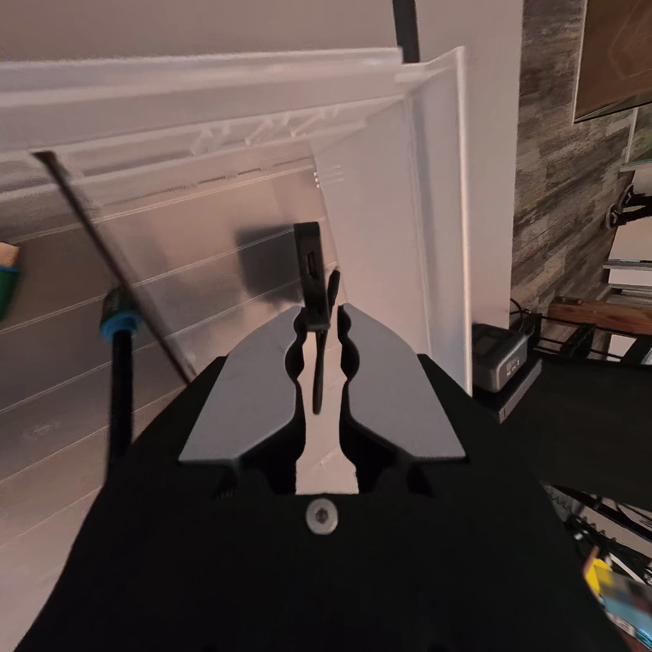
(1) Where along the depth axis is the spot at (209, 186), counting from the camera? I need it in inches.
Solution: 6.3
(2) Which one is more distant from the lens: the spot at (207, 59) or the spot at (565, 514)?
Solution: spot at (565, 514)
(3) Could you estimate how much farther the spot at (647, 507) is from the camera than the spot at (173, 231)? I need it in inches.
Solution: 18.0
(4) How far is the spot at (209, 186) from the spot at (196, 120)? I need it in inches.
Solution: 3.4
(5) how far is the spot at (647, 507) from the spot at (565, 514) in real life
I need it in inches.
Solution: 170.2
(6) Estimate the distance from the camera to the spot at (196, 120). I need it in inches.
Solution: 3.2
